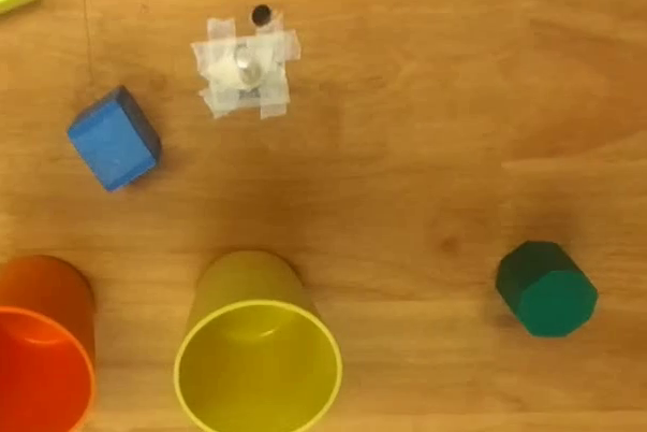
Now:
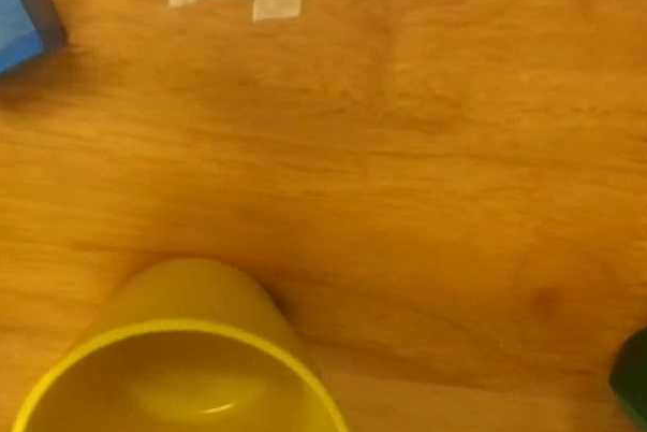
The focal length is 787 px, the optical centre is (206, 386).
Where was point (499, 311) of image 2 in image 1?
[423, 254]
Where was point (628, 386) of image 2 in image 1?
[502, 289]
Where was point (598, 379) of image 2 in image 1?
[488, 286]
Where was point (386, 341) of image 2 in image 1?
[360, 280]
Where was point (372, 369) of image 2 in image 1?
[354, 297]
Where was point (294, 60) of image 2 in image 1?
[286, 136]
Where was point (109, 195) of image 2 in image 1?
[191, 221]
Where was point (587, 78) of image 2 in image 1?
[452, 122]
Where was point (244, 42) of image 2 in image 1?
[257, 130]
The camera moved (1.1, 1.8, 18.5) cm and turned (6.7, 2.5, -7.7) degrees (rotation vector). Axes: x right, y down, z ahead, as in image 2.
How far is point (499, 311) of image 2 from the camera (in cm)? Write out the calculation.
In image 1: (423, 254)
Lens distortion: small
With the camera's turn undone = (423, 254) rotated by (-6.7, -2.5, 7.7) degrees = (394, 375)
Disparity in x = 394 − 499 = -105 px
Pixels from centre = 394 − 206 = 188 px
Depth = (focal length × move right − pixels from centre × move ahead) ÷ disparity = (787 × 1.1 − 188 × 18.5) ÷ (-105) = (865.7 − 3478) ÷ (-105) = -2612.3 ÷ (-105) = 24.9 cm
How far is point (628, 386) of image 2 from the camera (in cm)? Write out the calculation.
In image 1: (502, 289)
Lens distortion: small
With the camera's turn undone = (502, 289) rotated by (-6.7, -2.5, 7.7) degrees = (466, 419)
Disparity in x = 466 − 628 = -162 px
Pixels from centre = 466 − 206 = 260 px
Depth = (focal length × move right − pixels from centre × move ahead) ÷ disparity = (787 × 1.1 − 260 × 18.5) ÷ (-162) = (865.7 − 4810) ÷ (-162) = -3944.3 ÷ (-162) = 24.3 cm
